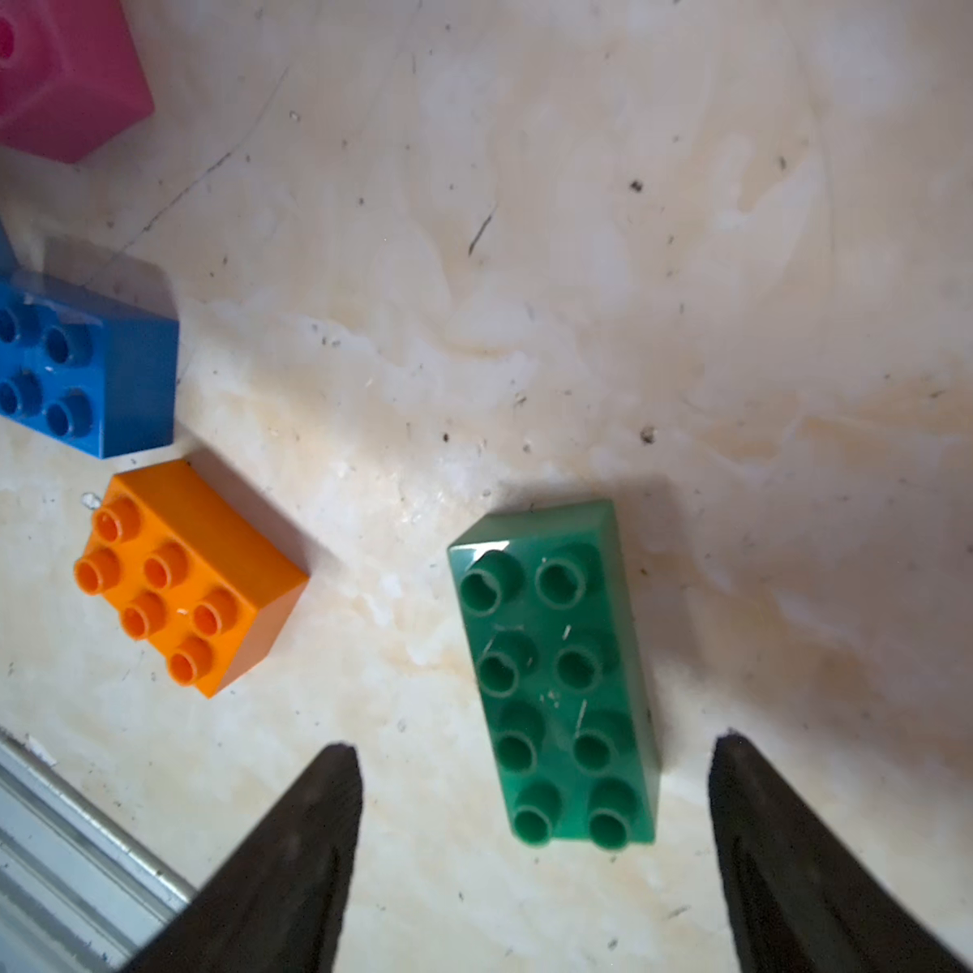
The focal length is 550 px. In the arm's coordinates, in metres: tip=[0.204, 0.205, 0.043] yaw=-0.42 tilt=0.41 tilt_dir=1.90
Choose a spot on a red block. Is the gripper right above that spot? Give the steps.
Red block: at (39, 62)
Spot straight below the gripper: (551, 737)
Gap right in the image: about -0.111 m
Gap up in the image: about 0.126 m
Image right, in the arm's axes = (cos(yaw), sin(yaw)) = (cos(-0.42), sin(-0.42)) = (0.913, -0.408)
Image up, in the arm's axes = (-sin(yaw), cos(yaw)) = (0.408, 0.913)
Move = gap right * image right + gap up * image up = -0.111 * (0.913, -0.408) + 0.126 * (0.408, 0.913) = (-0.050, 0.160) m
New position = tip + move = (0.204, 0.205) + (-0.050, 0.160) = (0.154, 0.365) m
Length of the move = sqrt((-0.050)^2 + 0.160^2) = 0.168 m
Lined up (within 0.02 m)? 0.168 >= 0.02, so no
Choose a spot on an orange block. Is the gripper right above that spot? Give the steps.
Orange block: at (201, 585)
Spot straight below the gripper: (551, 737)
Gap right in the image: about -0.087 m
Gap up in the image: about 0.019 m
Image right, in the arm's axes = (cos(yaw), sin(yaw)) = (cos(-0.42), sin(-0.42)) = (0.913, -0.408)
Image up, in the arm's axes = (-sin(yaw), cos(yaw)) = (0.408, 0.913)
Move = gap right * image right + gap up * image up = -0.087 * (0.913, -0.408) + 0.019 * (0.408, 0.913) = (-0.072, 0.053) m
New position = tip + move = (0.204, 0.205) + (-0.072, 0.053) = (0.132, 0.258) m
Length of the move = sqrt((-0.072)^2 + 0.053^2) = 0.089 m
Lined up (within 0.02 m)? 0.089 >= 0.02, so no
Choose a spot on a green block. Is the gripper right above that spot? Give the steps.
Green block: at (536, 565)
Spot straight below the gripper: (551, 737)
Gap right in the image: about -0.003 m
Gap up in the image: about 0.034 m
Image right, in the arm's axes = (cos(yaw), sin(yaw)) = (cos(-0.42), sin(-0.42)) = (0.913, -0.408)
Image up, in the arm's axes = (-sin(yaw), cos(yaw)) = (0.408, 0.913)
Move = gap right * image right + gap up * image up = -0.003 * (0.913, -0.408) + 0.034 * (0.408, 0.913) = (0.011, 0.032) m
New position = tip + move = (0.204, 0.205) + (0.011, 0.032) = (0.215, 0.237) m
Length of the move = sqrt(0.011^2 + 0.032^2) = 0.034 m
Lined up (within 0.02 m)? 0.034 >= 0.02, so no
